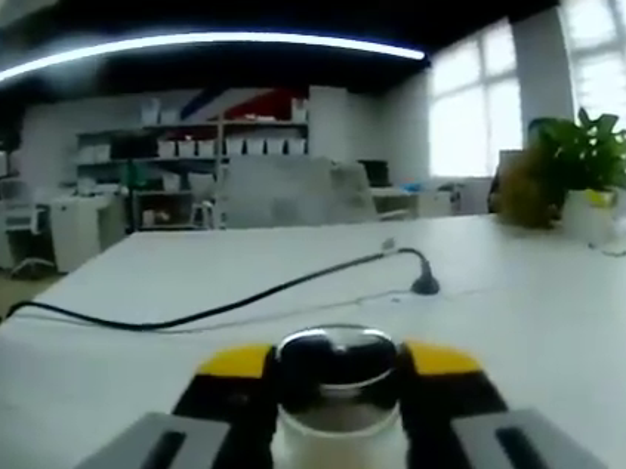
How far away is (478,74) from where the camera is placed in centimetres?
283.1

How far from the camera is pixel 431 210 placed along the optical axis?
2.962 meters

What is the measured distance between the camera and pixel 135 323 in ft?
0.936

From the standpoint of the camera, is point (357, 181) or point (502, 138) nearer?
point (357, 181)

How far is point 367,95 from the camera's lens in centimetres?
511.0

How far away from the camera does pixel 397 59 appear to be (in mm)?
4295

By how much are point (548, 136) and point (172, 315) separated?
94.8cm

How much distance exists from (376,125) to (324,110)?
0.991m

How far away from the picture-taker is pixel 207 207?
100.11 inches

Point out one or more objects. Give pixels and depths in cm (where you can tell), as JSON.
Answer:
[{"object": "black cable", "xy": [234, 305]}, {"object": "bottle", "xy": [332, 428], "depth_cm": 10.1}, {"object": "table", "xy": [554, 332], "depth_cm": 22.8}, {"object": "plant", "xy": [579, 162], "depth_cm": 58.1}]

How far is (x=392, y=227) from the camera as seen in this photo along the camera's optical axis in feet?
3.008

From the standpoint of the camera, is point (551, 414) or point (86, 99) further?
point (86, 99)

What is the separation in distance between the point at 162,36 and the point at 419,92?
141.96 inches

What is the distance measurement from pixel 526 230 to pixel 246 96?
191.78 inches

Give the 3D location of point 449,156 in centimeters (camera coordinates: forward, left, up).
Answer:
(360.7, -174.4, 99.5)

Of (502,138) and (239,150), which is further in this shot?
(239,150)

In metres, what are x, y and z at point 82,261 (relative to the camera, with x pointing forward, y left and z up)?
(2.399, 2.266, -0.310)

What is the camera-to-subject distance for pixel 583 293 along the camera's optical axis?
29.5cm
